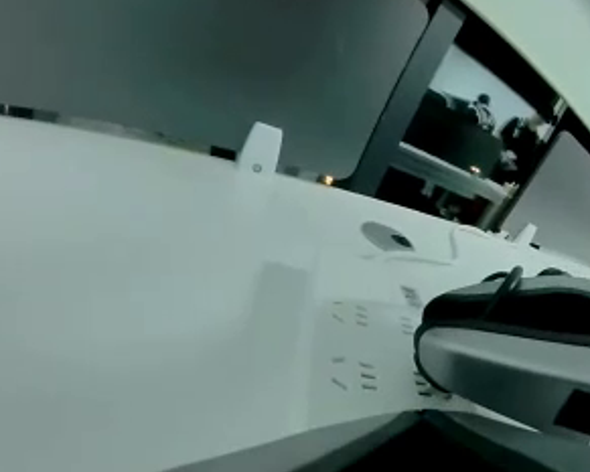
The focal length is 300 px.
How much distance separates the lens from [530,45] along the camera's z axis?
563mm

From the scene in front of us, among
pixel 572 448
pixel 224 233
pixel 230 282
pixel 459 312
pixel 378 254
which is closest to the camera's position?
pixel 572 448

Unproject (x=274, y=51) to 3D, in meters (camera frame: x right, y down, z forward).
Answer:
(-0.032, -0.192, 0.315)

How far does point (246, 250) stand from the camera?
9.43 inches

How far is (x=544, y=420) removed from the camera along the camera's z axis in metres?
0.069

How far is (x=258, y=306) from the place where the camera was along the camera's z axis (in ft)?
0.626

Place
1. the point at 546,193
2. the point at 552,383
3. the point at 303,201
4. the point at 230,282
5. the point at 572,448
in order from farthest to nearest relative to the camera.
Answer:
1. the point at 546,193
2. the point at 303,201
3. the point at 230,282
4. the point at 552,383
5. the point at 572,448

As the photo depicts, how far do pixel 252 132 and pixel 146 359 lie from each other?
0.893 ft

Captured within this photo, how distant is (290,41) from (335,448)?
353 mm

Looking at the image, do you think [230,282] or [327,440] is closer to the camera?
[327,440]

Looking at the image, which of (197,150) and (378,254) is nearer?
(378,254)

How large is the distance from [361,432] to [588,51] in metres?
1.122

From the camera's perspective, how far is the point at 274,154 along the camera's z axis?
0.373 metres

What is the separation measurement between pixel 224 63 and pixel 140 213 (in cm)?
17.9

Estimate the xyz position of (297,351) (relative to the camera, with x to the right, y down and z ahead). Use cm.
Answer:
(-0.1, 6.3, 16.6)

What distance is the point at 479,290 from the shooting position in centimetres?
12.4

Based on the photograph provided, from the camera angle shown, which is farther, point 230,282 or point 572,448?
point 230,282

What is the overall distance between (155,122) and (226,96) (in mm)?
81

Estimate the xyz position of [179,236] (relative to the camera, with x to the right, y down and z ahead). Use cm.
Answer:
(-8.2, -0.1, 23.0)

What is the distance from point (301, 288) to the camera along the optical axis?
21.6 cm

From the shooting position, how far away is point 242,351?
0.159 meters

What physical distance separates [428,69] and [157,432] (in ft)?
2.526

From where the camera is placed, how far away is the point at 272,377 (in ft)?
0.484
